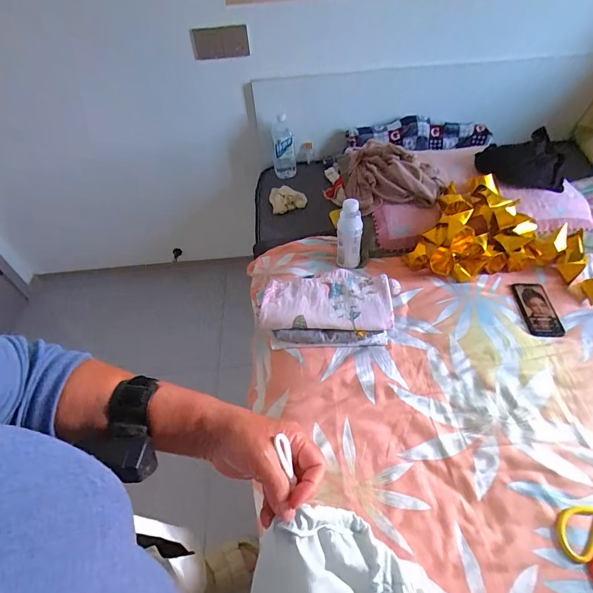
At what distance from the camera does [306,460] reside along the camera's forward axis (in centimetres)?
32.1

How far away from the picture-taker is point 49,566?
17.1 centimetres

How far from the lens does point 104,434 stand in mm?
319

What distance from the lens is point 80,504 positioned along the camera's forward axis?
20.2 centimetres

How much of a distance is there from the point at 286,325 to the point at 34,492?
0.590m

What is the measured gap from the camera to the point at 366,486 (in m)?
0.628

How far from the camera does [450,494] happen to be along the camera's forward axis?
0.612m

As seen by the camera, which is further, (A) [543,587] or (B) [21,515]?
(A) [543,587]

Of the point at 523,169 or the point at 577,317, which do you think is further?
the point at 523,169

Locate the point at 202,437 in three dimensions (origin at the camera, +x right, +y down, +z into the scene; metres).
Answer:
(-0.089, 0.133, 0.334)

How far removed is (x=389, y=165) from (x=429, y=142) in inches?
14.70

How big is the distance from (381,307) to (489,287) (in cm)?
31.2

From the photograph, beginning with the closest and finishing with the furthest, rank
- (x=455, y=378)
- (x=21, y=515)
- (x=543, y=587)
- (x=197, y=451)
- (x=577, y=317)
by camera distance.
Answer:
(x=21, y=515)
(x=197, y=451)
(x=543, y=587)
(x=455, y=378)
(x=577, y=317)

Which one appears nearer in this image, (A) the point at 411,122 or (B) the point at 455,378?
(B) the point at 455,378

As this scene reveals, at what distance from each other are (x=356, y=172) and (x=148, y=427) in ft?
2.842

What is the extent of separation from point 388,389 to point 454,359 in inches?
6.52

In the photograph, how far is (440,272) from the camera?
2.949ft

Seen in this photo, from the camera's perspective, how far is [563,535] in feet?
1.836

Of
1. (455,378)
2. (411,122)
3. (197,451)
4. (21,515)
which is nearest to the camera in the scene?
(21,515)

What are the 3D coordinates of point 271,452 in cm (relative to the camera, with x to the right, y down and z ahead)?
(-2.2, 13.5, 30.7)

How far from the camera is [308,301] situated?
2.588 feet

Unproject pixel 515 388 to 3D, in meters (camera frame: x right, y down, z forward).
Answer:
(0.442, 0.186, 0.717)

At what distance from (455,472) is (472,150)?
0.854m
